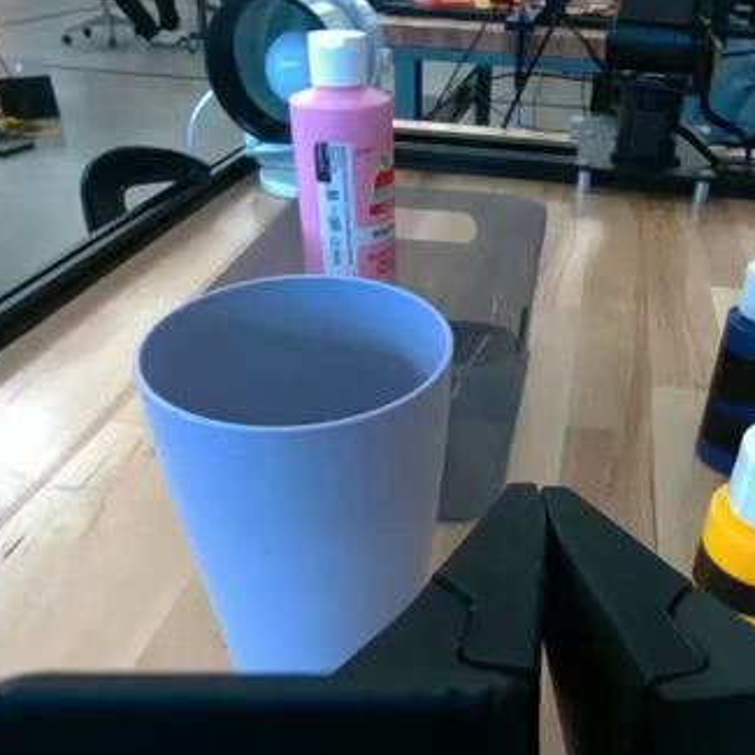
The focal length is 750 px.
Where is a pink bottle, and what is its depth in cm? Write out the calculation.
Pixel: (338, 110)
Opposite edges: (297, 158), (392, 155)
Size in the image = √((392 − 297)² + (158 − 155)²) = 95 px
Actual size ≈ 4.6 cm
Depth = focal length × actual size ÷ size in the image = 750 × 4.6 ÷ 95 = 36.3 cm
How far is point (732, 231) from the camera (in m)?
0.63
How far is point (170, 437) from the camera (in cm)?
16.4
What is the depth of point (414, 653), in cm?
6.1
